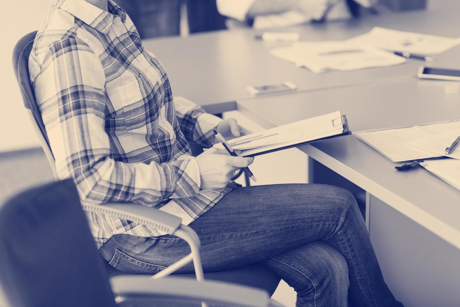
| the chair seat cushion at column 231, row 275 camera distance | 1.61 metres |
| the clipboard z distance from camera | 1.57 metres |
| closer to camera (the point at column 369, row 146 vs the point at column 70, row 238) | the point at column 70, row 238 |
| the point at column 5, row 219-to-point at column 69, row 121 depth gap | 0.29 metres |
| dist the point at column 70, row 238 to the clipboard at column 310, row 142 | 0.59 metres |
